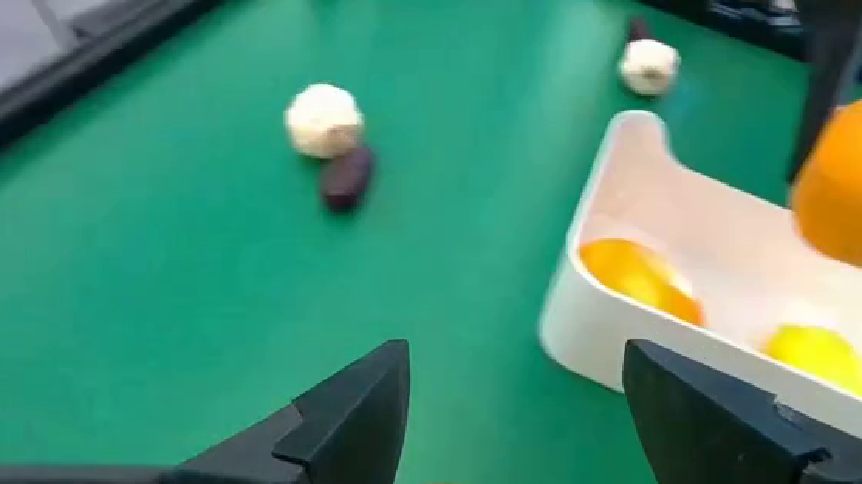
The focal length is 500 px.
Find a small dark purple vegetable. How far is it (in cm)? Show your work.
Pixel: (347, 175)
Opposite edges: (323, 169), (367, 184)
Apparent size = sqrt((367 - 323)^2 + (184 - 169)^2) = 46 px
Real size ≈ 2.7 cm
Distance = focal length * real size / apparent size = 500 * 2.7 / 46 = 29.3 cm
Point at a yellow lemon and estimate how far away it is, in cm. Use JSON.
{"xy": [811, 348], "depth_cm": 25.7}
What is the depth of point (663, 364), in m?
0.09
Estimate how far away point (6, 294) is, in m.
0.24
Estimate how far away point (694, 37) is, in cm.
51.7
